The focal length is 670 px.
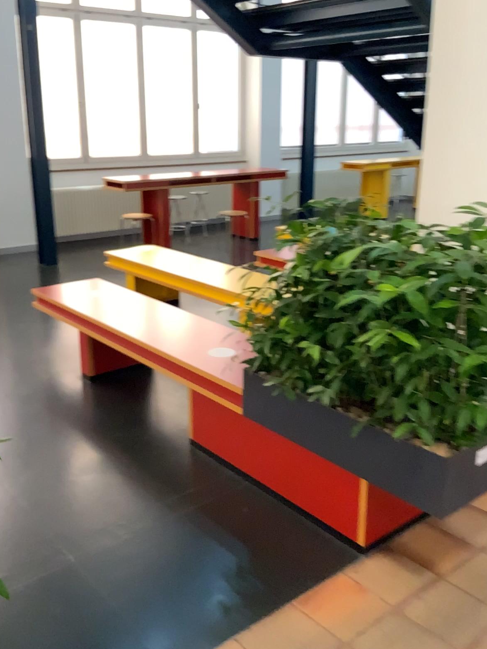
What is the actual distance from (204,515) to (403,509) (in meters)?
0.80

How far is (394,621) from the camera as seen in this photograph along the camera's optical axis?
2186 millimetres

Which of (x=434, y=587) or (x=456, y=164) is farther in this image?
(x=456, y=164)

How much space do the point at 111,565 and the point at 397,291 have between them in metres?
1.41

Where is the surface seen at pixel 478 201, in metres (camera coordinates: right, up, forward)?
(0.81, 0.42, 2.29)

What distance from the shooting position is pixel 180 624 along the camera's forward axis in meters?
2.16

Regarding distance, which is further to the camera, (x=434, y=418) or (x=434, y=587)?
(x=434, y=587)

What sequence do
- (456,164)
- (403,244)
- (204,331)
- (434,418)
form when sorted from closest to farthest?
(434,418) < (403,244) < (456,164) < (204,331)

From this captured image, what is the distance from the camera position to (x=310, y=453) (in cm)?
259

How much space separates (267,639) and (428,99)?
233 cm

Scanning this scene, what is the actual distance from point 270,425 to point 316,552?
20.9 inches

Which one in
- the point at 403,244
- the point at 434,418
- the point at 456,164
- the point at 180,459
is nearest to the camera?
the point at 434,418

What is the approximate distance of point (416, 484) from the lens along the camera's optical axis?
2.20m

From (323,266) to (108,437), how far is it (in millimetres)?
1566

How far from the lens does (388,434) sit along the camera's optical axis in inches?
89.2

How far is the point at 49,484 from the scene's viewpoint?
116 inches

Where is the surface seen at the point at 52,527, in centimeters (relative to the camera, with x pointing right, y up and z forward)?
(-75, -80, 265)

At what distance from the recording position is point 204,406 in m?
3.12

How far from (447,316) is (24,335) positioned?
3550 mm

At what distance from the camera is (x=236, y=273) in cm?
492

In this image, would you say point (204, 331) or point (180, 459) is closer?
point (180, 459)

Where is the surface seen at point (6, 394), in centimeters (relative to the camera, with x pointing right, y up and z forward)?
(-137, -40, 385)

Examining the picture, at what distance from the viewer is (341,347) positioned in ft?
7.89
